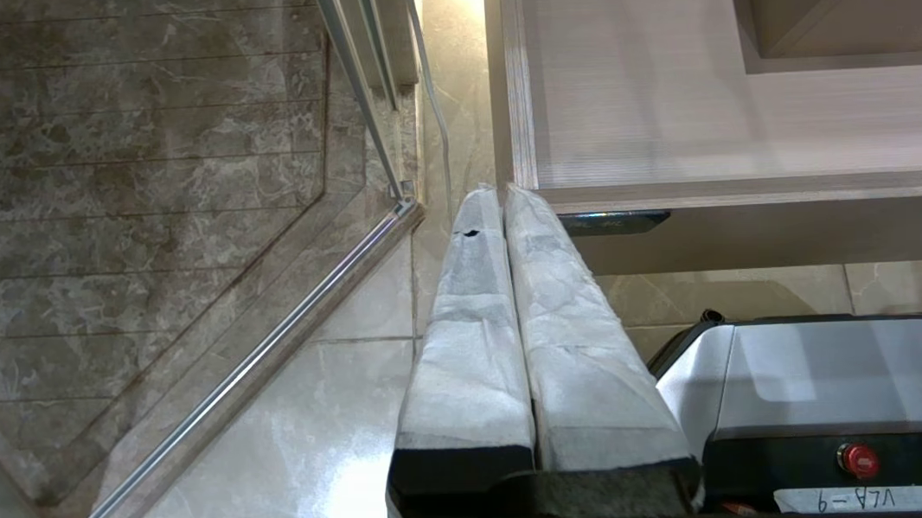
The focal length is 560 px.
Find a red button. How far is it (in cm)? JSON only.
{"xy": [858, 459], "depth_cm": 45.1}
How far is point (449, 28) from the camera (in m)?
0.821
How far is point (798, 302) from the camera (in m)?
0.719
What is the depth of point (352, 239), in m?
0.715
